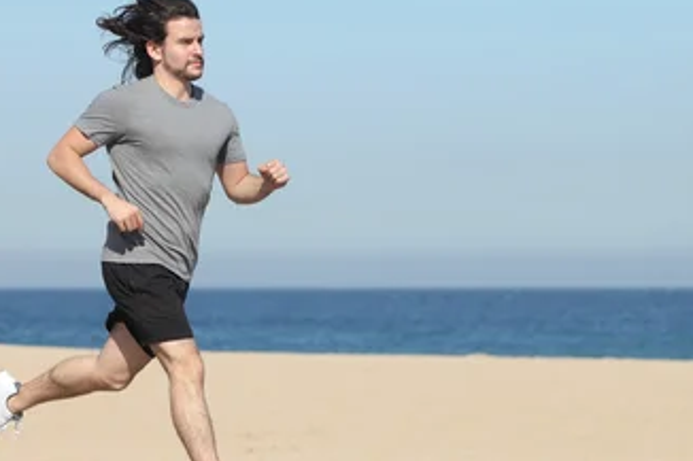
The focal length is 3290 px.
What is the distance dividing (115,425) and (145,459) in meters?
5.14

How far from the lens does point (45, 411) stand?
96.6 feet

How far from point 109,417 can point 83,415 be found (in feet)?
1.68

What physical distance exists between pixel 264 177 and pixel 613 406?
65.1ft

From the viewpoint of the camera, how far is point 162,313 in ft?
37.1

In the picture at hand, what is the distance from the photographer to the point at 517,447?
23924 millimetres

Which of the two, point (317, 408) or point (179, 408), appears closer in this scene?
point (179, 408)

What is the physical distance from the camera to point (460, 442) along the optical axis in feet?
79.3

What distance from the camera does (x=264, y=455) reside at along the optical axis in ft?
74.6

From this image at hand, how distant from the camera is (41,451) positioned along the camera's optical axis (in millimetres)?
22927

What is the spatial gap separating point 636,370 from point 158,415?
14.1 metres

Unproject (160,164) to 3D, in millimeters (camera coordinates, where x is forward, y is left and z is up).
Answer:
(11368, 641, 227)

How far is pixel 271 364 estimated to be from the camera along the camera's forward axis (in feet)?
146

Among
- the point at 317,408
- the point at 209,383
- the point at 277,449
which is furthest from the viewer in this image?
the point at 209,383

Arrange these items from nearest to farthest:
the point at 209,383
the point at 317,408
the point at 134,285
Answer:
the point at 134,285, the point at 317,408, the point at 209,383

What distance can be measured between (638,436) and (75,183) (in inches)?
584

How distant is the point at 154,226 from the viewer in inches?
447

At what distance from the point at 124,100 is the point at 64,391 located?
123 centimetres

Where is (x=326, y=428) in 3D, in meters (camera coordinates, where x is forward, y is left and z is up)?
(26.72, 0.16, -1.60)

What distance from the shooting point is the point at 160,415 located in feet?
94.9

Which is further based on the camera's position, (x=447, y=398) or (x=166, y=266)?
(x=447, y=398)

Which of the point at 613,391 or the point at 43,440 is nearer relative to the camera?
the point at 43,440

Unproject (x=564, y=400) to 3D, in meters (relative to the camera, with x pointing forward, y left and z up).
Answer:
(32.71, -2.17, -1.69)
